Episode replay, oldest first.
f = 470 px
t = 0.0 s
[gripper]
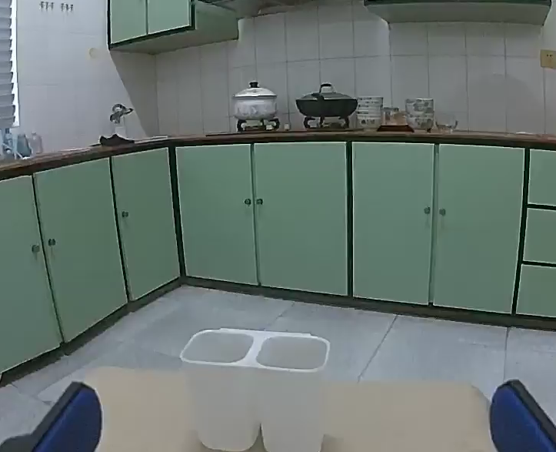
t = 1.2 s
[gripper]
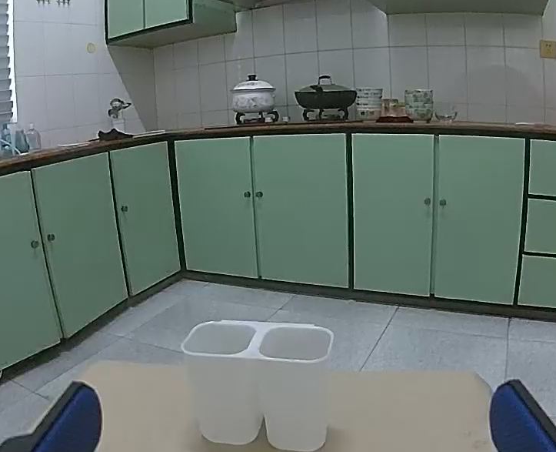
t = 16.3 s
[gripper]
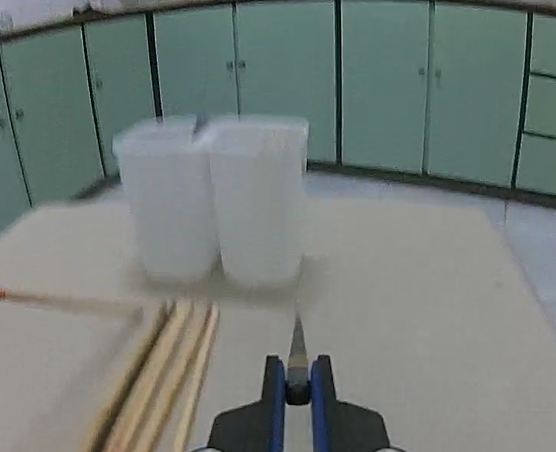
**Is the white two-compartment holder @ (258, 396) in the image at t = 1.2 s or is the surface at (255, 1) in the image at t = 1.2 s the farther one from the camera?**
the surface at (255, 1) in the image at t = 1.2 s

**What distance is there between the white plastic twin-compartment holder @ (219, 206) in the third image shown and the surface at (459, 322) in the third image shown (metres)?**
0.20m

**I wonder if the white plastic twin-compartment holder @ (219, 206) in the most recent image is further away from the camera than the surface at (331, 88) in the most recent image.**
no

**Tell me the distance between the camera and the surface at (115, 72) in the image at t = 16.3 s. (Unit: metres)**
1.94m

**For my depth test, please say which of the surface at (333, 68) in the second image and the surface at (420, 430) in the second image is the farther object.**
the surface at (333, 68) in the second image

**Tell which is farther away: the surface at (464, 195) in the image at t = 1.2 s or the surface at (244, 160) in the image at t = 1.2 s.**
the surface at (244, 160) in the image at t = 1.2 s

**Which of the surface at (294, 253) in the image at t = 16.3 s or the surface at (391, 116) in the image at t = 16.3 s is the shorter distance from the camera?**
the surface at (294, 253) in the image at t = 16.3 s

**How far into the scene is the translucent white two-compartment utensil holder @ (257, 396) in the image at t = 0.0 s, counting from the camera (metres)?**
0.46m

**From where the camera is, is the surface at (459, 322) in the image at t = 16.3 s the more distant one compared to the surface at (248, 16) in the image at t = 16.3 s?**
no

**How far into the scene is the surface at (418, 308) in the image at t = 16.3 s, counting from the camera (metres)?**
0.34m

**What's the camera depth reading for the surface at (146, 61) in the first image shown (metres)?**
2.83m

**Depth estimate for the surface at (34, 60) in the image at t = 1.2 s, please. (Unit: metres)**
2.09m

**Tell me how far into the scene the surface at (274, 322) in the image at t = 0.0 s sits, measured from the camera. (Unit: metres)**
2.00m

